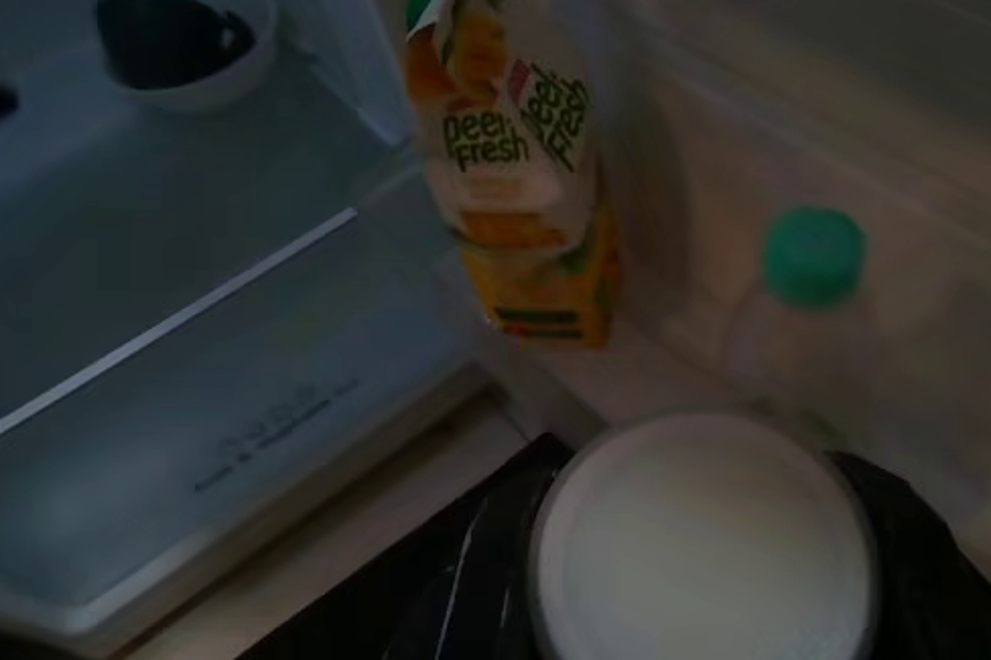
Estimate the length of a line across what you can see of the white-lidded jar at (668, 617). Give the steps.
Physical span: about 3.2 cm
Endpoints: (531, 617), (878, 617)
Span in the image = 878 - 531 = 347 px
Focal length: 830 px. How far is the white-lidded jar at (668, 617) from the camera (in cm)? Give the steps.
Depth = focal length * physical span / span in the image = 830 * 3.2 / 347 = 7.7 cm
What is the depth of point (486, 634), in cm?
7.4
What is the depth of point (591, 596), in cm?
7.8
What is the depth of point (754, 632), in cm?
7.6
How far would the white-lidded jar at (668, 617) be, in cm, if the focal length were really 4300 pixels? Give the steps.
Depth = focal length * physical span / span in the image = 4300 * 3.2 / 347 = 39.7 cm
